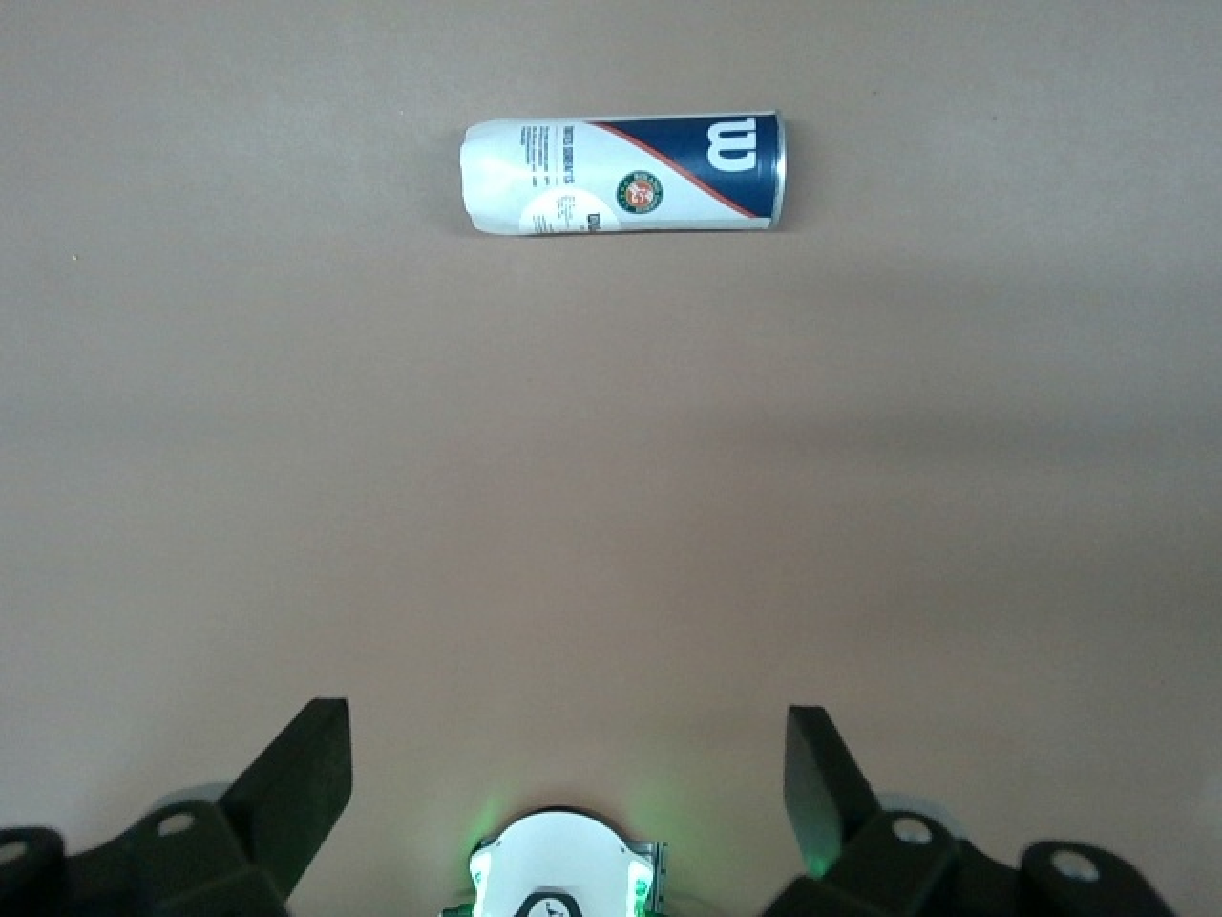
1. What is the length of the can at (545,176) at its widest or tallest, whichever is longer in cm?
20.8 cm.
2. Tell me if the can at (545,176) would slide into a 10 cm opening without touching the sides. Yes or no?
Yes.
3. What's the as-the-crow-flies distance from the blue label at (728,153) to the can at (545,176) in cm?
11.8 cm.
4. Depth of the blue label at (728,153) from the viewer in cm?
46.9 cm.
